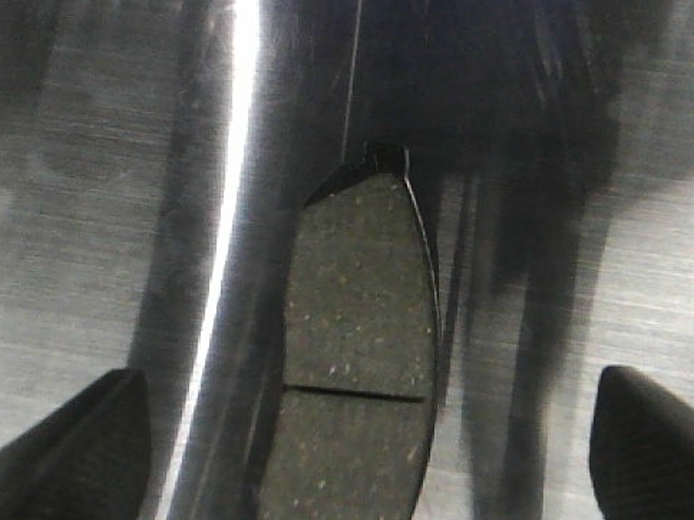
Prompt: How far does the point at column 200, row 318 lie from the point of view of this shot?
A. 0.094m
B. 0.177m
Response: B

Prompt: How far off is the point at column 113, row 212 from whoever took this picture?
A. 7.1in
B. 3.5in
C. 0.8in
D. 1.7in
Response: A

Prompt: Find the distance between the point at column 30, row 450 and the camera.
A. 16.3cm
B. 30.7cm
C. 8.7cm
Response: C

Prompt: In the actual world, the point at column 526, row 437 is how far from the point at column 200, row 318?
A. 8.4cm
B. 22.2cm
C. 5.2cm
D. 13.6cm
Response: A

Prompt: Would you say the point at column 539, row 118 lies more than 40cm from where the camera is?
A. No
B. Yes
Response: A

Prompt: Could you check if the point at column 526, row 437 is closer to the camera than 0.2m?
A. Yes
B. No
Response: A

